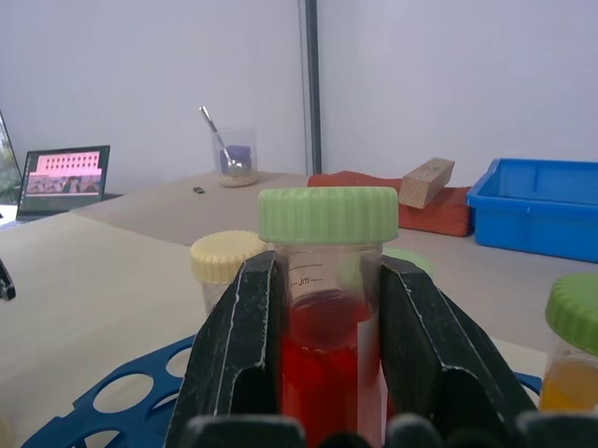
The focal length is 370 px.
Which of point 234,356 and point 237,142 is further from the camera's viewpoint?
point 237,142

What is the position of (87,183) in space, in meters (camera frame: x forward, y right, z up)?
(1.131, -0.646, 0.130)

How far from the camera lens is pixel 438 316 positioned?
0.066m

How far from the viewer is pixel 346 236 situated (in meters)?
0.075

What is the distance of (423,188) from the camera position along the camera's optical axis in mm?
452

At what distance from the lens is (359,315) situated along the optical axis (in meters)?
0.083

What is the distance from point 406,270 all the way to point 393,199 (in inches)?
0.64

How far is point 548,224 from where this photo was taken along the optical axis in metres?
0.354

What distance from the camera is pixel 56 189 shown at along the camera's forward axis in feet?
3.720

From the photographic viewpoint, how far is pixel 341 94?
878mm

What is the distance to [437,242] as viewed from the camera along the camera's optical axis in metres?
0.428

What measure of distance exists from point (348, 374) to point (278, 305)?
0.023 m

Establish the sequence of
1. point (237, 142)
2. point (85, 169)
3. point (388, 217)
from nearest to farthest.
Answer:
point (388, 217)
point (237, 142)
point (85, 169)

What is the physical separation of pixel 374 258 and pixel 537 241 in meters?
0.364

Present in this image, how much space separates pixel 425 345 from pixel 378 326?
2.7 cm

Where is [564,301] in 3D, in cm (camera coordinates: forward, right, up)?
(11.9, 8.8, -2.5)

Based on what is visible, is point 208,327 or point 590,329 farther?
point 590,329

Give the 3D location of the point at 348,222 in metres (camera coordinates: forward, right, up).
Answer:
(0.075, 0.011, 0.000)

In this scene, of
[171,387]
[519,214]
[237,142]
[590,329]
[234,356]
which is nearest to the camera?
[234,356]

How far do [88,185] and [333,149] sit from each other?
76.8 cm

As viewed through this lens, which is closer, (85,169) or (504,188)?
(504,188)

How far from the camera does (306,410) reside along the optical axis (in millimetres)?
87
